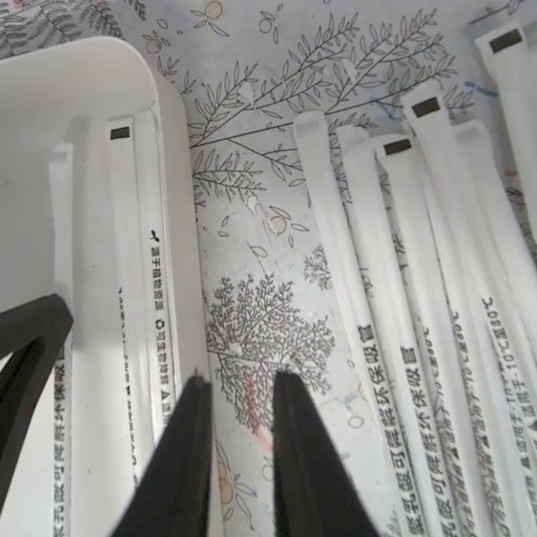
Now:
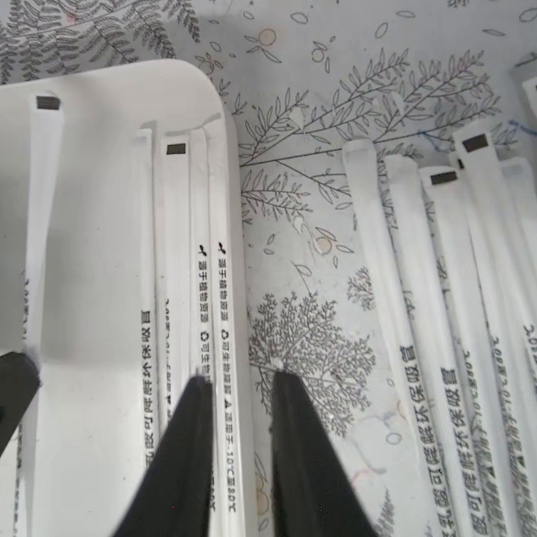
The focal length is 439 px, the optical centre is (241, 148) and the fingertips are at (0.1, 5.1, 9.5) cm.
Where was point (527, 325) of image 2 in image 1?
[486, 298]
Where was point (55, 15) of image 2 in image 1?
[3, 2]
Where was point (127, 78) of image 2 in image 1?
[63, 60]
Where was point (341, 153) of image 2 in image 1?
[292, 128]
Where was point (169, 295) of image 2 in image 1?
[122, 284]
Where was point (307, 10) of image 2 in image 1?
out of view
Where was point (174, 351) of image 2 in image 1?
[130, 341]
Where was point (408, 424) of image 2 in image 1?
[370, 407]
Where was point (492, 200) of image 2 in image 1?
[446, 167]
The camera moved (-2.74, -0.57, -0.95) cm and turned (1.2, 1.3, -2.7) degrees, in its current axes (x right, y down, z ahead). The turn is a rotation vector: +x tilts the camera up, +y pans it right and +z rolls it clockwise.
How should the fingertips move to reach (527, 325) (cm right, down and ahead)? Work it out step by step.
In image 1: (486, 298)
Lens distortion: small
With the camera's turn undone = (486, 298) rotated by (-1.2, -1.3, 2.7) degrees = (467, 318)
Shift in x = 467 - 527 = -60 px
Pixels from centre = 467 - 241 = 226 px
Depth = (focal length * move right - pixels from centre * move ahead) / shift = (439 * (-2.74) - 226 * (-0.95)) / (-60) = (-1202.86 - (-214.7)) / (-60) = -988.16 / (-60) = 16.5 cm
Right of the camera: about 10.8 cm
Down from the camera: about 6.2 cm
From the fingertips = (right, down, depth) - fingertips = (10.8, 6.2, 16.5) - (0.1, 5.1, 9.5) = (10.7, 1.1, 7.0) cm
If I closed now, would that point be between the fingertips? no
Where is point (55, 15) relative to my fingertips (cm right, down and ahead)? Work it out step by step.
In image 1: (3, 2)
Lens distortion: small
With the camera's turn undone = (3, 2) rotated by (-1.2, -1.3, 2.7) degrees = (-1, -1)
Shift in x = -1 - 55 = -56 px
Pixels from centre = -1 - 241 = -242 px
Depth = (focal length * move right - pixels from centre * move ahead) / shift = (439 * (-2.74) - (-242) * (-0.95)) / (-56) = (-1202.86 - 229.9) / (-56) = -1432.76 / (-56) = 25.6 cm
Right of the camera: about -10.8 cm
Down from the camera: about -7.2 cm
From the fingertips = (right, down, depth) - fingertips = (-10.8, -7.2, 25.6) - (0.1, 5.1, 9.5) = (-10.9, -12.3, 16.1) cm
If I closed now, would that point be between the fingertips? no
